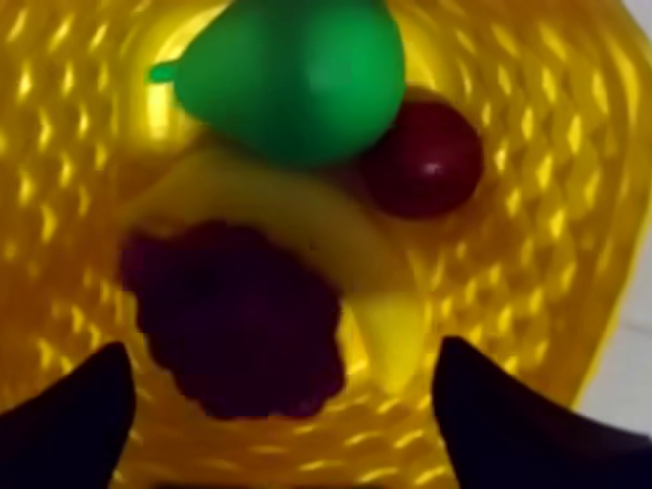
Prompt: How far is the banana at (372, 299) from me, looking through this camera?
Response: ~19.0 cm

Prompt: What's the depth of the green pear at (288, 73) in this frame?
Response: ~13.3 cm

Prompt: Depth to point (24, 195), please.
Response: ~12.3 cm

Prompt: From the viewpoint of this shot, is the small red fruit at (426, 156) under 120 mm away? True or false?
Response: false

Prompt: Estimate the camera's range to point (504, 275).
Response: ~18.1 cm

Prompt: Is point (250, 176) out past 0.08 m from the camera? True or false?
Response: true

